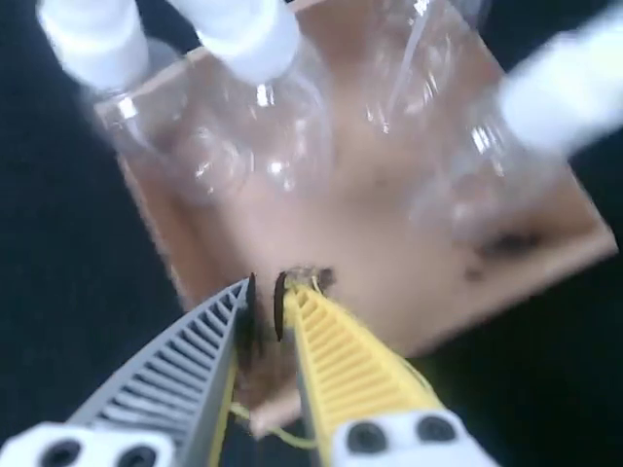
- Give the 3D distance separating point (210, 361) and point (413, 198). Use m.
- Looks like 0.153 m.
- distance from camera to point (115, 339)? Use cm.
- It's about 22.0 cm away.
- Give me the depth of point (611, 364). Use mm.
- Roughly 201 mm.
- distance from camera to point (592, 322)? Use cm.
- About 20.4 cm.
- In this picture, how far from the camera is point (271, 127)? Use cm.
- I'd estimate 22.9 cm.
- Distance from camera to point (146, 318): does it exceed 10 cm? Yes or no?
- Yes
